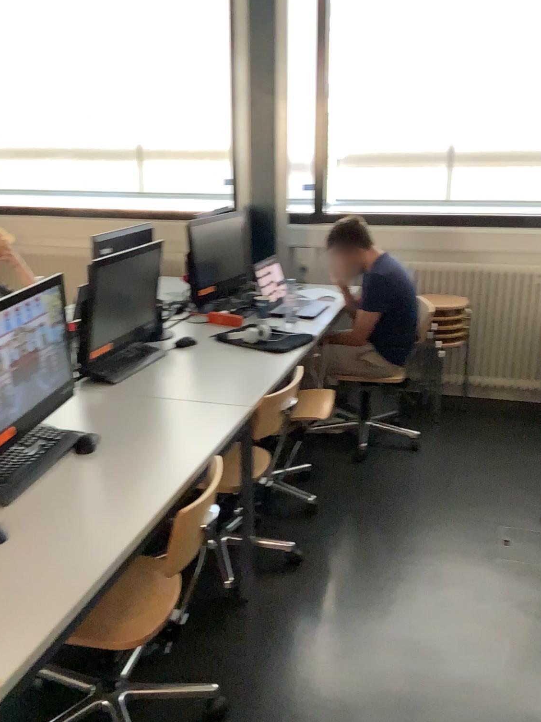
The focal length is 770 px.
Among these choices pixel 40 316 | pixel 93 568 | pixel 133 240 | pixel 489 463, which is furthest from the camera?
pixel 489 463

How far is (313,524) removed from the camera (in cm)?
327

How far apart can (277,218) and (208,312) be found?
115 cm

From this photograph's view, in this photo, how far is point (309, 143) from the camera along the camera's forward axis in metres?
4.68

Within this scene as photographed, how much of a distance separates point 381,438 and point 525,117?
204 cm

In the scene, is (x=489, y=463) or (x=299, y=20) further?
(x=299, y=20)

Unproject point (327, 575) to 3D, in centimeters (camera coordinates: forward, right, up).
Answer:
(288, 22, -81)

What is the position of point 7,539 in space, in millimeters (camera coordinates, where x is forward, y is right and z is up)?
(1700, -591, -400)

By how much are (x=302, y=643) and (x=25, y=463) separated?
1089 millimetres

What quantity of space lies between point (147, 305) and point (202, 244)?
0.95 metres

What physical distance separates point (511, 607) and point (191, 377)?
1.40 meters

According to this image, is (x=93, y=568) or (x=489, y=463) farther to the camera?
(x=489, y=463)

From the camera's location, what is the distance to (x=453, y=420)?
14.8 ft

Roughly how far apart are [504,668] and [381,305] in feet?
6.14

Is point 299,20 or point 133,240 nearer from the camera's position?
point 133,240

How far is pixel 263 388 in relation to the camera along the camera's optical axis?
271 cm

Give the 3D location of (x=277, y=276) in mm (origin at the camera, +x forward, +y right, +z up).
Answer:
(3974, 35, 435)

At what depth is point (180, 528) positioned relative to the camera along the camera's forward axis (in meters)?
2.88

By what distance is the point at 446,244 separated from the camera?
182 inches

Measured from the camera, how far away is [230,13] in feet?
14.1

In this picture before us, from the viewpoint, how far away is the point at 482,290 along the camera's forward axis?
15.2 feet

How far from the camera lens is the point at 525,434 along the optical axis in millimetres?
4266

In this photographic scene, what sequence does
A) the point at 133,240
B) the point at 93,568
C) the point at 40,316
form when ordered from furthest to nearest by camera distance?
the point at 133,240, the point at 40,316, the point at 93,568
